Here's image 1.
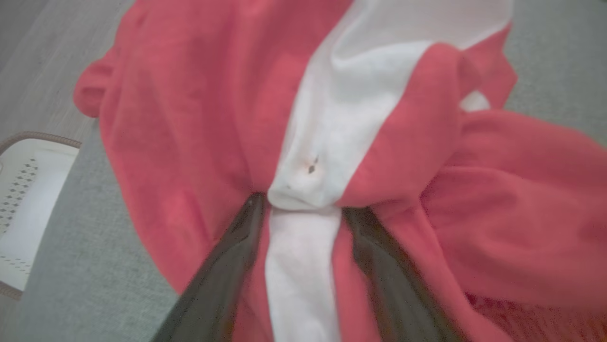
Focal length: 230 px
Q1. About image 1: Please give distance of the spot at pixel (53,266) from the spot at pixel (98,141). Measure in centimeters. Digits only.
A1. 8.8

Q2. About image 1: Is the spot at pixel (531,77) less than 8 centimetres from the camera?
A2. No

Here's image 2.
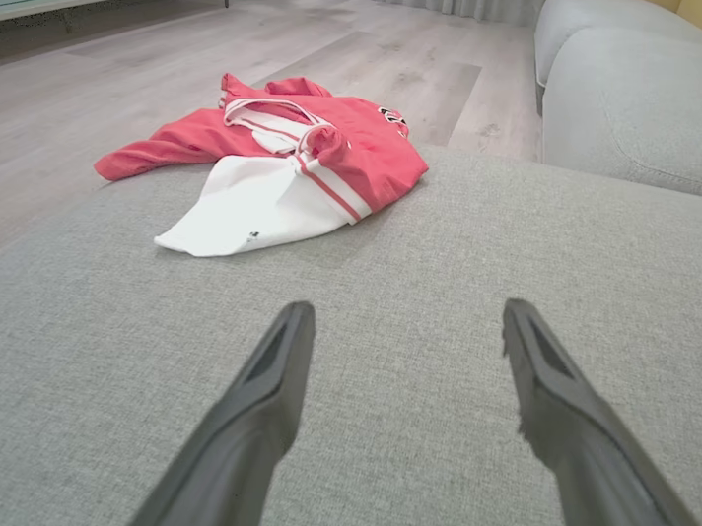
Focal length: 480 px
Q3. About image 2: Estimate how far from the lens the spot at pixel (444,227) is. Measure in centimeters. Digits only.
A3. 32.7

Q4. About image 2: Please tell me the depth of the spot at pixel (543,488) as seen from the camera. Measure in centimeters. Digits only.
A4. 18.4

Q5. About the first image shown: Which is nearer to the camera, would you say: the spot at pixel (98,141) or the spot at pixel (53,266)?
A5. spot at pixel (53,266)

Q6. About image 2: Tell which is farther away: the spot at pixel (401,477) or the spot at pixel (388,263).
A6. spot at pixel (388,263)

